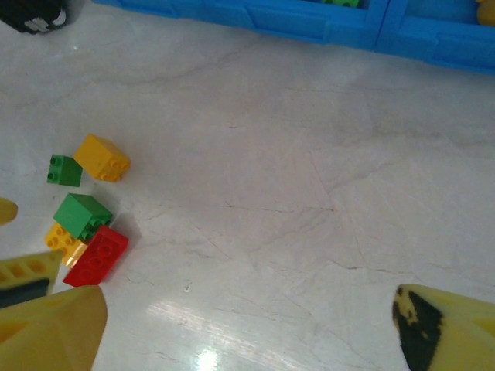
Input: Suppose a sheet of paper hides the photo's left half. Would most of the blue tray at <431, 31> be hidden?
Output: No
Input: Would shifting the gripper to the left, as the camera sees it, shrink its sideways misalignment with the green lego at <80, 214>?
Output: Yes
